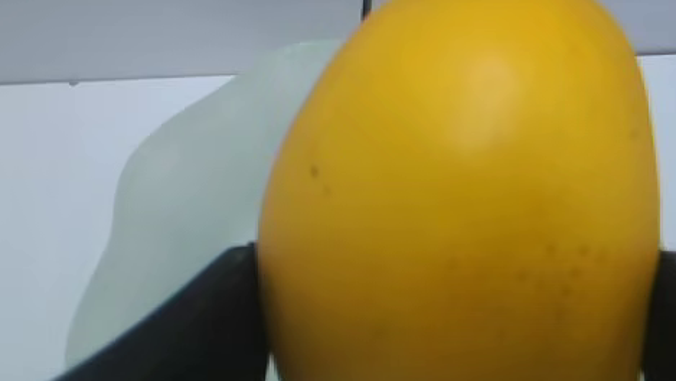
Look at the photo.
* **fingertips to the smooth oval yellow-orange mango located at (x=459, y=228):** 1.5 in
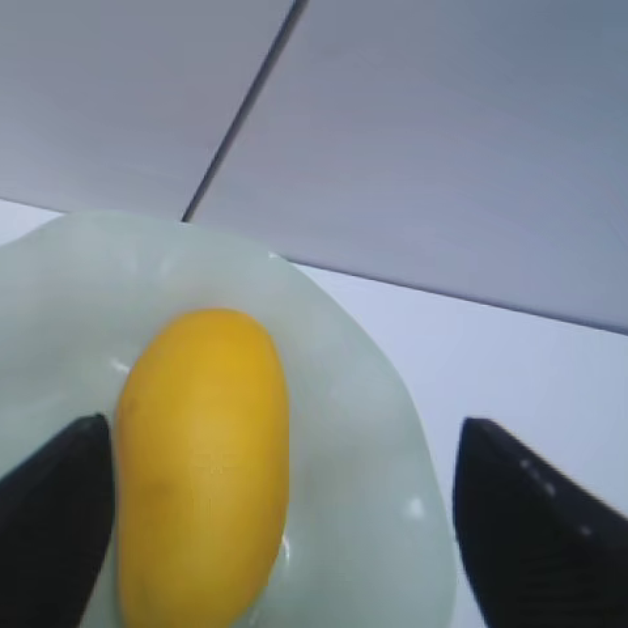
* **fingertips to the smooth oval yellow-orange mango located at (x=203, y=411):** 4.0 in
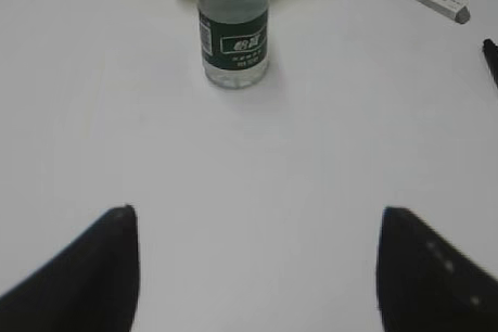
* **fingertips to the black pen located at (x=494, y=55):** 16.6 in
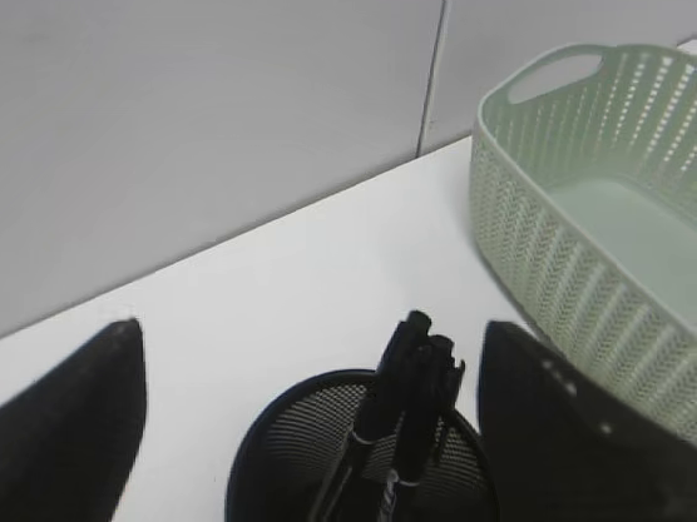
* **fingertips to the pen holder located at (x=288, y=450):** 3.7 in
